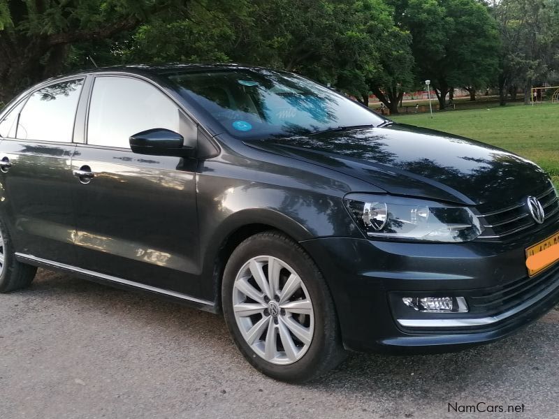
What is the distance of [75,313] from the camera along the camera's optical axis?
472 cm

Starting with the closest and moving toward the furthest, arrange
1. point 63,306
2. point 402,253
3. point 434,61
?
point 402,253 → point 63,306 → point 434,61

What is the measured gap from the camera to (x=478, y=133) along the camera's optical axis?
1944 centimetres

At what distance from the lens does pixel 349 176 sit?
10.2 ft

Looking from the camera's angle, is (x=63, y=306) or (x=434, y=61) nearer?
(x=63, y=306)

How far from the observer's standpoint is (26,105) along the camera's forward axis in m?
5.18

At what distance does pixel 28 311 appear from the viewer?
487 centimetres

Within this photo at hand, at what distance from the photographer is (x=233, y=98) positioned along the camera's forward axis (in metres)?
4.05

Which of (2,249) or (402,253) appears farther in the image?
(2,249)

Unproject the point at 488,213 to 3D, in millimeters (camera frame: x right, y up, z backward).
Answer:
(1008, -19, -3027)

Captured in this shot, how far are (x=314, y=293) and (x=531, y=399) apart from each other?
115 cm

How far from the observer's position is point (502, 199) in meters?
3.14

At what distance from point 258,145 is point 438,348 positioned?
1.46 meters

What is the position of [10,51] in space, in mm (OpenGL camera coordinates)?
(-3790, 2232, -8867)

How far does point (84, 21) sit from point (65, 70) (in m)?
3.97

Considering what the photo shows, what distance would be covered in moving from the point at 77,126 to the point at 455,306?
2.93 metres

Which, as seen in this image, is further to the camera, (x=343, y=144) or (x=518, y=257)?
(x=343, y=144)

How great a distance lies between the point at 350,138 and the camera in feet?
12.5

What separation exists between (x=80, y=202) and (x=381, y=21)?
43740mm

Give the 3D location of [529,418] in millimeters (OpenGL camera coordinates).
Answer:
(1128, -945, -2840)

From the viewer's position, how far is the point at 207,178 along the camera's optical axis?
140 inches

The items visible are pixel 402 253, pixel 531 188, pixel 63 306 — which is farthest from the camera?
pixel 63 306

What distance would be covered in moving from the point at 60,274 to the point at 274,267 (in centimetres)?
331
